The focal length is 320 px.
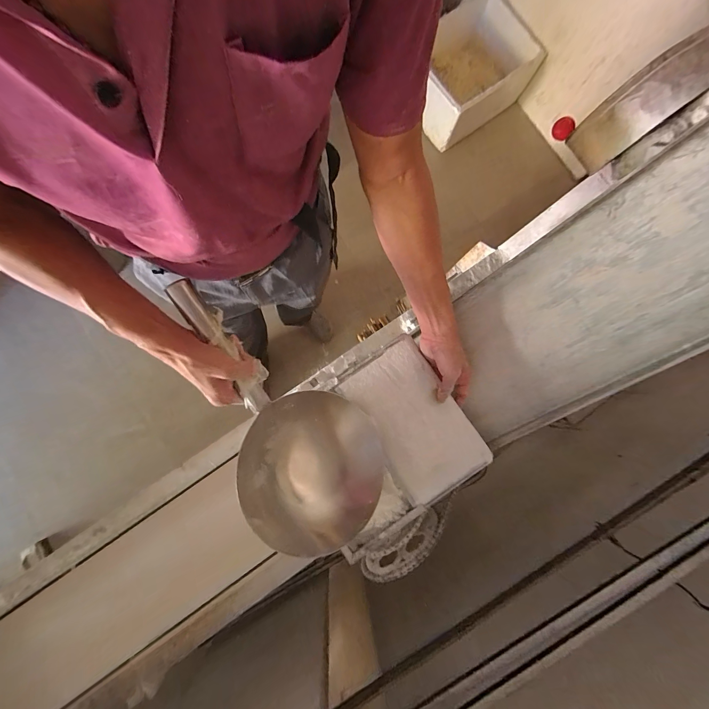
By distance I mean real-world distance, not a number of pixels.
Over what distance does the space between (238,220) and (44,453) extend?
1.680 meters

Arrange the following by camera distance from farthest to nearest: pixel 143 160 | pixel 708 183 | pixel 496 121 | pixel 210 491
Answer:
pixel 496 121
pixel 210 491
pixel 708 183
pixel 143 160

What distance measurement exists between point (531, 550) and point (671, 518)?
0.399 m

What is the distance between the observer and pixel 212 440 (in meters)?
1.422

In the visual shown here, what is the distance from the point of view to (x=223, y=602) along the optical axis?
0.709 metres

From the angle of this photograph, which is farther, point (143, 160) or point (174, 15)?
point (143, 160)

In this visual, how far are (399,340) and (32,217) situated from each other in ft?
1.665

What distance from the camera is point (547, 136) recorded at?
1470 mm

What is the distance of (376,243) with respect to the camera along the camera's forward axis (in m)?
1.448

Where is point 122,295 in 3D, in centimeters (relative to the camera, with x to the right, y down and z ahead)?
(-29.6, -7.6, 40.3)

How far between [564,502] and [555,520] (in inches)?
3.18

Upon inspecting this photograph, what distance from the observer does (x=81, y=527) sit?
127.4cm

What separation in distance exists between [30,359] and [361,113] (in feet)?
6.063

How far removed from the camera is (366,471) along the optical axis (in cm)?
52.2

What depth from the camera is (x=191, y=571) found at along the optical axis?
0.991 meters

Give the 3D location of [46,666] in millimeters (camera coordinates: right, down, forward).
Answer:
(-711, 721, 730)

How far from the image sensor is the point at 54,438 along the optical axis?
4.484 ft

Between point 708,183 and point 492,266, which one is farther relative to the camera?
point 492,266

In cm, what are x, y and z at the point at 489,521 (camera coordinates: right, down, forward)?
(48.7, 60.3, 114.1)

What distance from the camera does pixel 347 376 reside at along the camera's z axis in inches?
22.49

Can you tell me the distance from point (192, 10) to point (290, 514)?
491mm

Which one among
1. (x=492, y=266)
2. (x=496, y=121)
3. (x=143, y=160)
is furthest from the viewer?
(x=496, y=121)

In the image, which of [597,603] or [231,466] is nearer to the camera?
[597,603]
